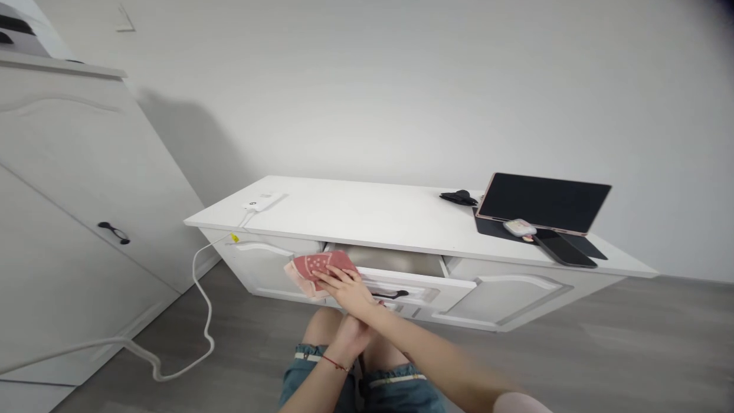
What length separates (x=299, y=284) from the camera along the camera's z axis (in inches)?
17.08

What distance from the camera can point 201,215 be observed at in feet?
1.715

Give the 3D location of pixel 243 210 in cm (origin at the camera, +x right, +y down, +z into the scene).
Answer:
(-39.0, 1.6, 54.1)

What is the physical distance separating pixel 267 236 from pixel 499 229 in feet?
2.285

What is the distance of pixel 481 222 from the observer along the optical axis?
61.3cm

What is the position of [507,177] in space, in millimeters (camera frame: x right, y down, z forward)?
(435, -121, 621)

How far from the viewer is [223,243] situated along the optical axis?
59.4 cm

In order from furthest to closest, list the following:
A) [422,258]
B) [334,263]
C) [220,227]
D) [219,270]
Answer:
[219,270], [422,258], [220,227], [334,263]

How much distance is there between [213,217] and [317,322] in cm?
49.6

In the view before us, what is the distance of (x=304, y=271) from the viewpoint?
413 mm

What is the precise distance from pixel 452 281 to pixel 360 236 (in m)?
0.248

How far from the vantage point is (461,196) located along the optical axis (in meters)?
0.705

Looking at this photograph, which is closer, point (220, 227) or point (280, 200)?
point (220, 227)

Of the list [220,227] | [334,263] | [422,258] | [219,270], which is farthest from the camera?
[219,270]

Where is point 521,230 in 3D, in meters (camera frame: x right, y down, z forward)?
(0.423, 0.089, 0.554)

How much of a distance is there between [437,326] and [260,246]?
956mm

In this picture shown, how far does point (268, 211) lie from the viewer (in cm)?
55.7

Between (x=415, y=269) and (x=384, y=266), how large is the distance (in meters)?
0.104

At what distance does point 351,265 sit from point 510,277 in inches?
19.00

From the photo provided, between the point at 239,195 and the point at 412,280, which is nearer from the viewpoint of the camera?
the point at 412,280

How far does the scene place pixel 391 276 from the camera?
0.434 metres

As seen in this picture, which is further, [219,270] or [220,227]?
[219,270]

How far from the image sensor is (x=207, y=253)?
99.0 centimetres
